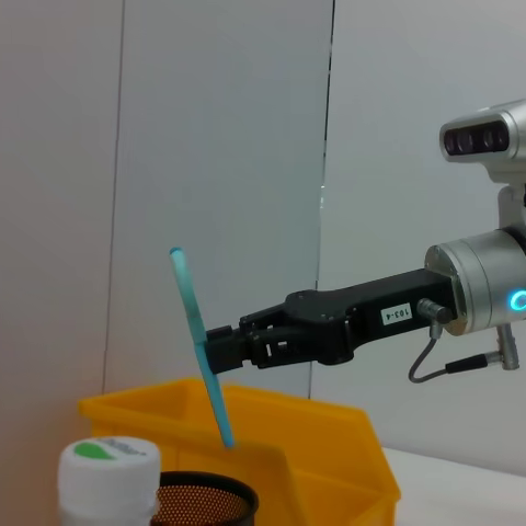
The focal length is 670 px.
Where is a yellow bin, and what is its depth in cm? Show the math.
Pixel: (310, 457)
Edge pixels: (93, 423), (396, 485)
Apparent span = √((396 − 93)² + (485 − 423)²) = 309 px
Actual span ≈ 24.3 cm
Distance from the camera = focal length × actual span ÷ apparent span = 670 × 24.3 ÷ 309 = 52.7 cm
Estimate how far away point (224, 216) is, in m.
0.73
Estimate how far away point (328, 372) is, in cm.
92.6
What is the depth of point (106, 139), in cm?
57.5
